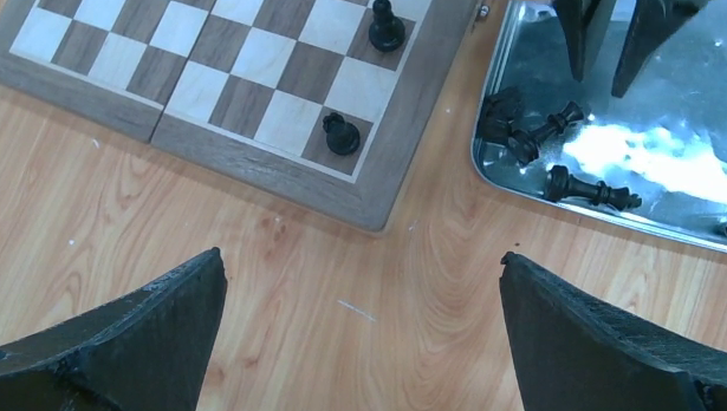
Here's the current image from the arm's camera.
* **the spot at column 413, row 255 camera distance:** 279 mm
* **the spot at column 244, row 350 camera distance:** 286 mm
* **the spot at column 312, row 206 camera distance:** 268 mm
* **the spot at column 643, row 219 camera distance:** 259 mm
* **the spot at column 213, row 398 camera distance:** 284 mm
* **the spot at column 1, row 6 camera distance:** 362 mm
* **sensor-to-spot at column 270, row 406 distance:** 277 mm
